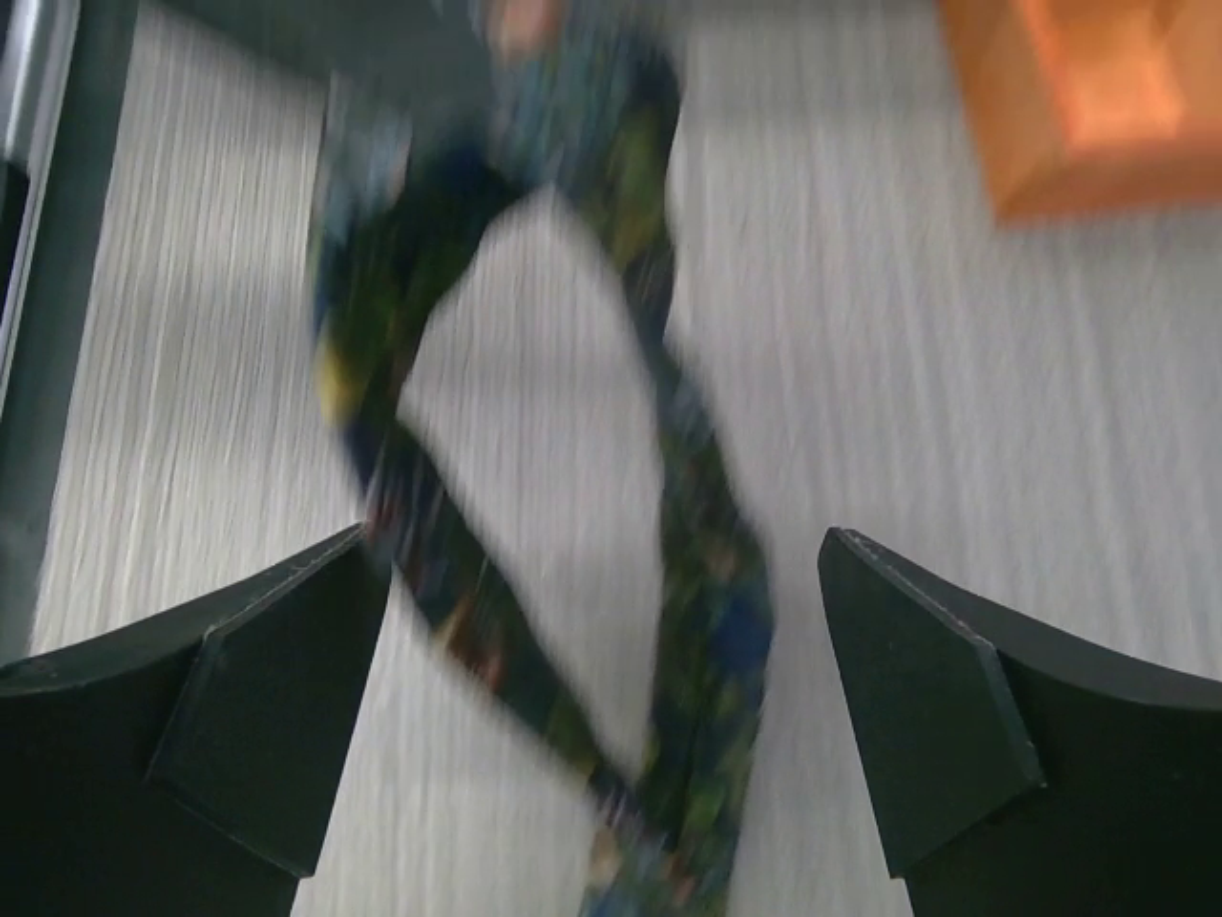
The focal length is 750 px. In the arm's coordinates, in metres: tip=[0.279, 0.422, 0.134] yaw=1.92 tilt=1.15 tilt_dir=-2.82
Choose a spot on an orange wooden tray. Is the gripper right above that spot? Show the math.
Orange wooden tray: at (1093, 96)
Where the gripper would land: (585, 599)
Gap right in the image ≈ 0.205 m
Gap up in the image ≈ 0.203 m
Image right, in the arm's axes = (cos(yaw), sin(yaw)) = (cos(1.92), sin(1.92)) = (-0.342, 0.940)
Image up, in the arm's axes = (-sin(yaw), cos(yaw)) = (-0.940, -0.342)
Move = gap right × image right + gap up × image up = 0.205 × (-0.342, 0.940) + 0.203 × (-0.940, -0.342) = (-0.261, 0.123) m
New position = tip + move = (0.279, 0.422) + (-0.261, 0.123) = (0.018, 0.545) m
Distance to move = √((-0.261)² + 0.123²) = 0.289 m
Lined up (within 0.02 m)? 0.289 ≥ 0.02, so no
